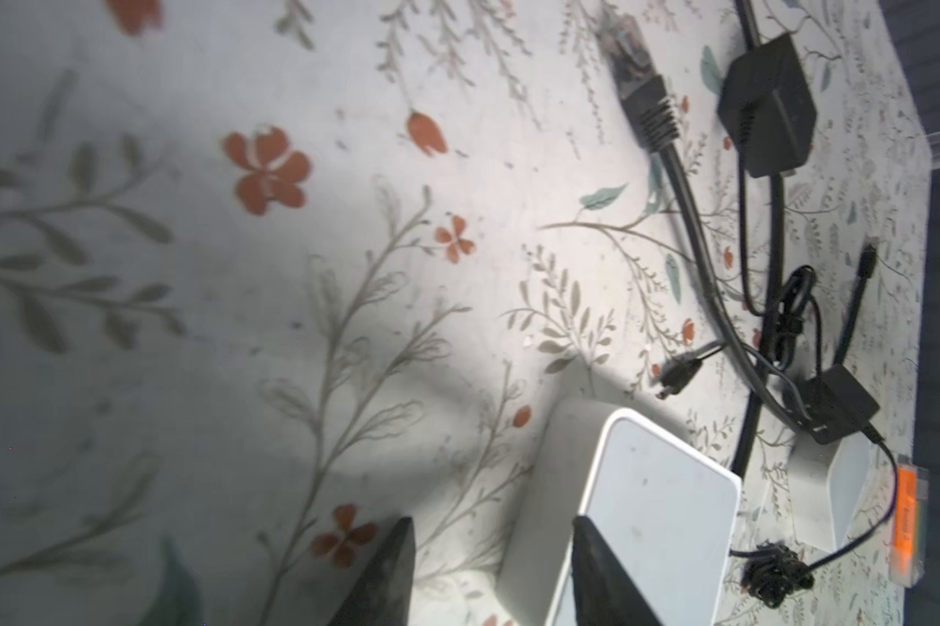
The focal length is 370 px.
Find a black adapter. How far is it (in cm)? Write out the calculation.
Position in the image: (767, 110)
Opposite edges: (724, 124), (810, 93)
Span in the image = √((810 - 724)² + (124 - 93)²) = 91 px
Physical span ≈ 4.4 cm
Distance = focal length × physical span / span in the image = 370 × 4.4 / 91 = 17.9 cm
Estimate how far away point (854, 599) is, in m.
0.372
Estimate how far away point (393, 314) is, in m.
0.094
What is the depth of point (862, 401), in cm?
23.2
